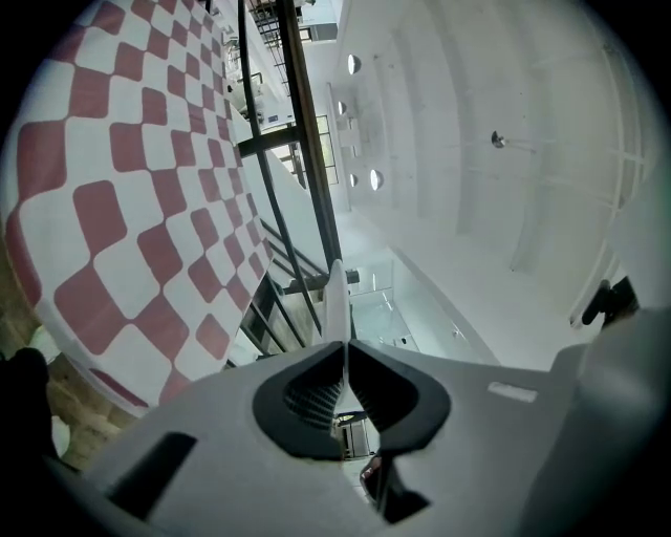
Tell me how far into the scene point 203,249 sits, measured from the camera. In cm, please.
29.0 centimetres.
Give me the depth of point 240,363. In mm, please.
1104 millimetres.
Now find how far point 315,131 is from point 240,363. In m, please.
1.653 metres.
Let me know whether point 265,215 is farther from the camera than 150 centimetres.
Yes.
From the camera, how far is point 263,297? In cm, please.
214.5 centimetres.
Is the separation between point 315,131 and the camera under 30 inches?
Yes.
